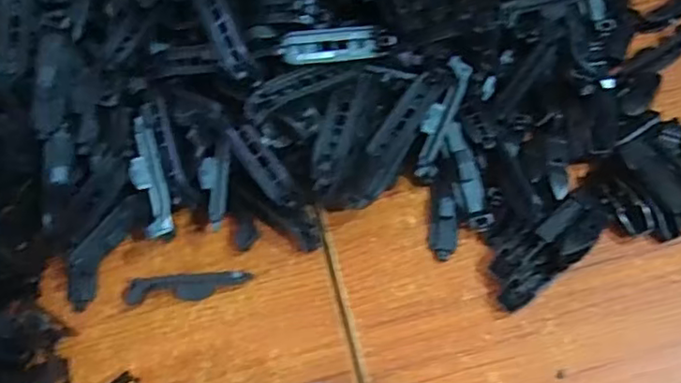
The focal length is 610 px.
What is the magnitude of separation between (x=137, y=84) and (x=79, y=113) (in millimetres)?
40

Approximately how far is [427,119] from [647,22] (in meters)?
0.202

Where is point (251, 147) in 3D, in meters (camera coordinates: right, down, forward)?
(-0.054, -0.027, 0.375)

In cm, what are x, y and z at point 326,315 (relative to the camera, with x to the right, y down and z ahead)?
(-0.8, 7.5, 36.7)

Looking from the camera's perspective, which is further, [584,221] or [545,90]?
[545,90]

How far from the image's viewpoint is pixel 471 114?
0.391 meters

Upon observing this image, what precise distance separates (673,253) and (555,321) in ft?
0.295

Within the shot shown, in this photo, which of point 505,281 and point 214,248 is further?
point 214,248

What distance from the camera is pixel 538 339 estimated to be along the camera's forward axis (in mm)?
349

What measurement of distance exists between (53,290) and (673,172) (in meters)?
0.392

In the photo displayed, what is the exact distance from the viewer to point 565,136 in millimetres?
400

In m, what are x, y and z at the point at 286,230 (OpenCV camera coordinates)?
(-0.034, 0.025, 0.385)

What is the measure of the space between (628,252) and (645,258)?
11 millimetres

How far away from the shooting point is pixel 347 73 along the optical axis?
0.363 meters

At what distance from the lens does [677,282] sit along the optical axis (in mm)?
362

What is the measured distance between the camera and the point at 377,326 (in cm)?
36.1

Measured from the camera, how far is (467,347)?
1.150 feet

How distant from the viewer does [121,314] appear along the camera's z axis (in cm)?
37.7

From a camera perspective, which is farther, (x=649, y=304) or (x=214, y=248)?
(x=214, y=248)

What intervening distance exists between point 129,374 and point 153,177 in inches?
4.60

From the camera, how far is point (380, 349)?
354 mm
